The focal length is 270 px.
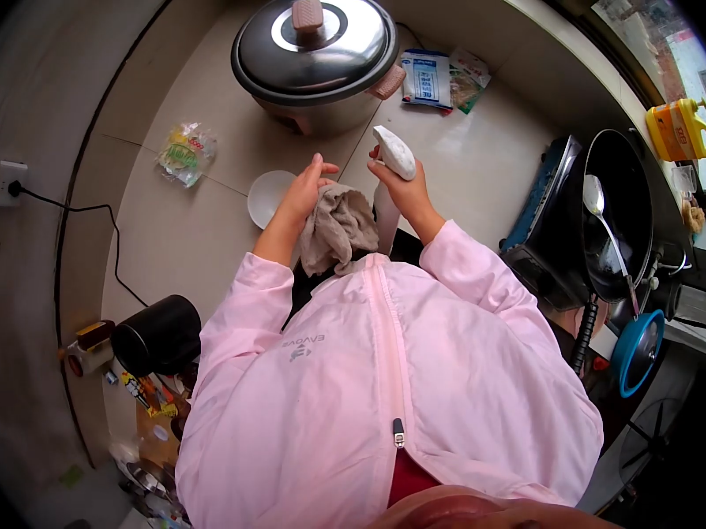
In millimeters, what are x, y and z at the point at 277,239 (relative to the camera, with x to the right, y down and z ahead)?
(-97, -32, 340)

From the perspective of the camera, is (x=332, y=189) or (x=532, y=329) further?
(x=332, y=189)

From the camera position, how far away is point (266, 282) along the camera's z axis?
335 millimetres

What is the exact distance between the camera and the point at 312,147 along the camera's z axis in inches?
20.27

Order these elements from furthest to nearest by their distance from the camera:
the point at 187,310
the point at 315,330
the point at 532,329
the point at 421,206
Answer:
1. the point at 187,310
2. the point at 421,206
3. the point at 532,329
4. the point at 315,330

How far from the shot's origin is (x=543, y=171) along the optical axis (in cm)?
51.4

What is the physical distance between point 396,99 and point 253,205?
393mm

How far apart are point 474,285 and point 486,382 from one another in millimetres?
167

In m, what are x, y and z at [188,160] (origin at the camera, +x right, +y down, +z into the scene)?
(-0.384, -0.244, 0.514)

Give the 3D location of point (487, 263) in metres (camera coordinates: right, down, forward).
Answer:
(0.187, 0.000, 0.343)

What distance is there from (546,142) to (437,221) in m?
0.489

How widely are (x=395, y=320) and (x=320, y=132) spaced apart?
397 mm

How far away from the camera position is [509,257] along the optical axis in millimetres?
532

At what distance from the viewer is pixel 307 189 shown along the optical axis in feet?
1.144

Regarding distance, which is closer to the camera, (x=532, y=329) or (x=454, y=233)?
(x=532, y=329)

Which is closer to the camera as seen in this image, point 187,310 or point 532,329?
point 532,329

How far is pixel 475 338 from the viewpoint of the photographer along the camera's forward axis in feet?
0.702

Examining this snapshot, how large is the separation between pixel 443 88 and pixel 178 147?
63.5 centimetres

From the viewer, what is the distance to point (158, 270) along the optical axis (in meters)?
0.563

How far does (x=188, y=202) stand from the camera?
555 mm

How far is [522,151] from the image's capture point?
0.532 m

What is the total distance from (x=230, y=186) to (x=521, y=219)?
2.219ft

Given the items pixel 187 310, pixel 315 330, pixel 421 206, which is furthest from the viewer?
pixel 187 310
